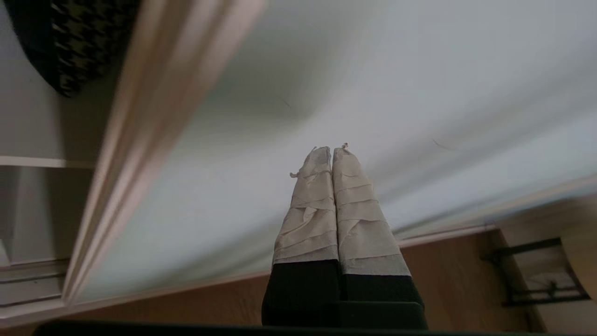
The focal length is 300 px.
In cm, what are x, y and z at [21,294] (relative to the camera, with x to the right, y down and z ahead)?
(-53.0, 23.1, 57.4)

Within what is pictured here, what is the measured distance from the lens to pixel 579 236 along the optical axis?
159.2 centimetres

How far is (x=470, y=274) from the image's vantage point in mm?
1790

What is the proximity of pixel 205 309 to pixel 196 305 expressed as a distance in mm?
29

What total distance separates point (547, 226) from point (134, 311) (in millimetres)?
2239

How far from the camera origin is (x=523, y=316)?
187.4 cm

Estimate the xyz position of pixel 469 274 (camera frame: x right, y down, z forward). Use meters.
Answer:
(1.007, 0.602, 1.789)

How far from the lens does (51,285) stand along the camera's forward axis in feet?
1.989

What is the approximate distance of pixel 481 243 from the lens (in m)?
2.076

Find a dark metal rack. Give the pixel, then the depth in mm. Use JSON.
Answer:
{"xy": [541, 275], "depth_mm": 1884}

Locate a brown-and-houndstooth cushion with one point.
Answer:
(70, 42)

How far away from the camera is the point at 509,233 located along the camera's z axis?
2034 millimetres

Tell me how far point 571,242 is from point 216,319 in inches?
72.06

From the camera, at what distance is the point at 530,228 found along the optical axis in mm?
1940

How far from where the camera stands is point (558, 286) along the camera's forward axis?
70.87 inches
